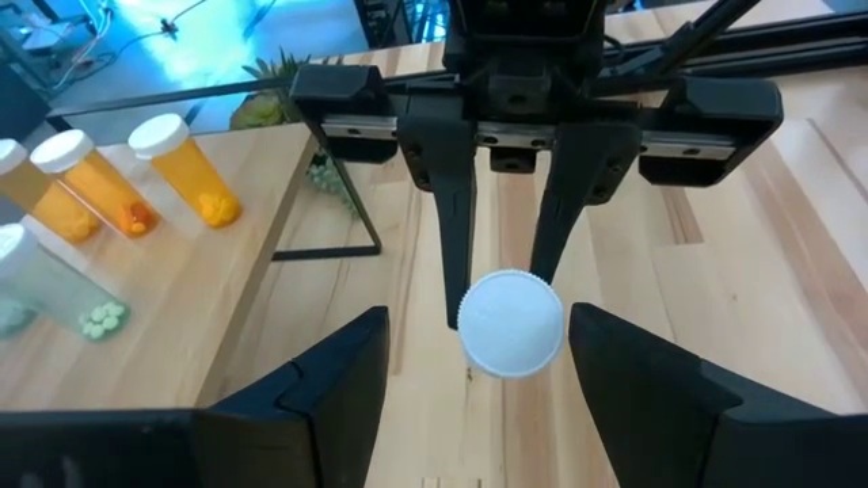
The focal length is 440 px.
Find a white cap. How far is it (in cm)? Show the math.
Position in the image: (510, 312)
Edge pixels: (510, 270), (510, 377)
Apparent span = 377 − 270 = 107 px
Real span ≈ 2.6 cm
Depth = focal length × real span ÷ apparent span = 440 × 2.6 ÷ 107 = 10.7 cm
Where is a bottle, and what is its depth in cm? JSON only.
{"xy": [160, 141], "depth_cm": 20.6}
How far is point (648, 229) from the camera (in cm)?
37.2
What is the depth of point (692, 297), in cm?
32.7
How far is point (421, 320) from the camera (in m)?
0.359
